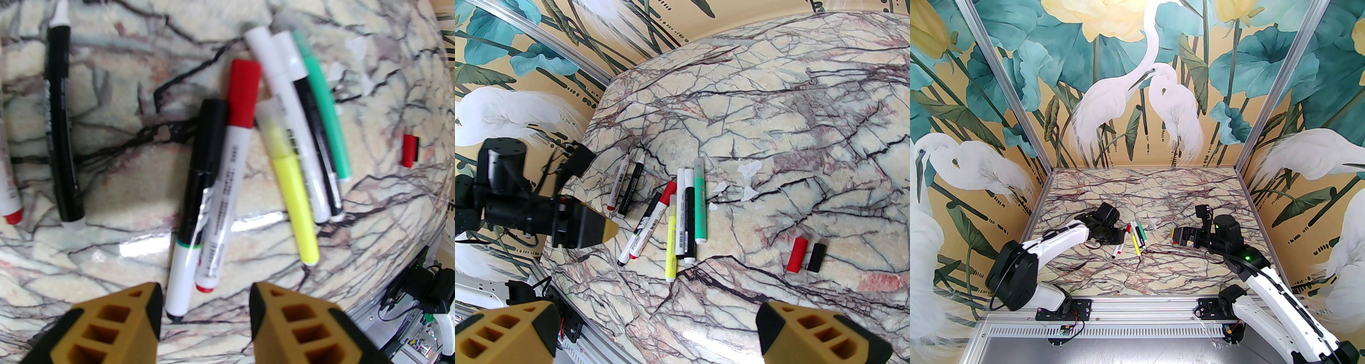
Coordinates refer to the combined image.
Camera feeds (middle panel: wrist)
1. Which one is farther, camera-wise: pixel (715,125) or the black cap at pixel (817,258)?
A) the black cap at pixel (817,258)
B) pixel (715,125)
B)
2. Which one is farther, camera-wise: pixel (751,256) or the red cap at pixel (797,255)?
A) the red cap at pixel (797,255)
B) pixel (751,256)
B)
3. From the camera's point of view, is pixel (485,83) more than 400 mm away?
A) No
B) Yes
B)
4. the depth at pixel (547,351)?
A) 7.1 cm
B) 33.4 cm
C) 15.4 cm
A)
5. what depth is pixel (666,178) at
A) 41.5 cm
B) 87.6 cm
A)
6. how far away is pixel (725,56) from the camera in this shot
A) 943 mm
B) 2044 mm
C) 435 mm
C)
